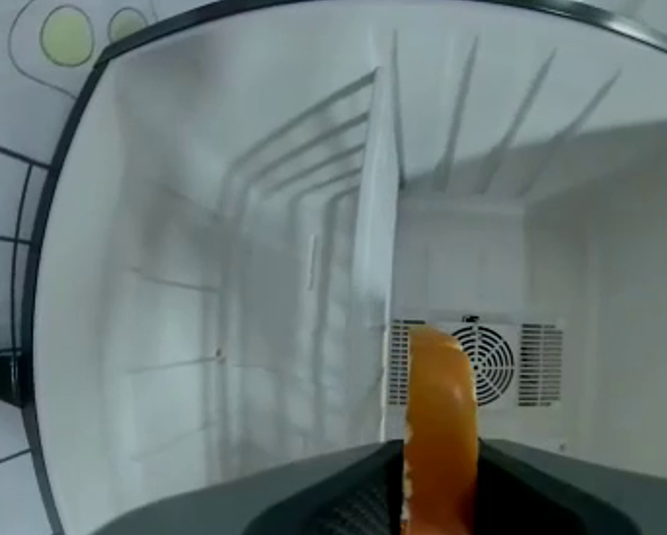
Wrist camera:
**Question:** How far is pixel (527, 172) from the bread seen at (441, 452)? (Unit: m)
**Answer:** 0.228

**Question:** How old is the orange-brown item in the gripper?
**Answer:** Can't tell from the photo.

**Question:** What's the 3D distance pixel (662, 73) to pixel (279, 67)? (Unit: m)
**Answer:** 0.207

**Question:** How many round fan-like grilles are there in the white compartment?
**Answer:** There is one round grille.

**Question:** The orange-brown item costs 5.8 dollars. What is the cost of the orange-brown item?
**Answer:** It costs 5.8 dollars.

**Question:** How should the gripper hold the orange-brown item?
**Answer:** Hold it gently but securely, so it isn't crushed or dropped.

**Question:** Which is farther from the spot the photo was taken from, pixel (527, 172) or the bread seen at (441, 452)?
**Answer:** pixel (527, 172)

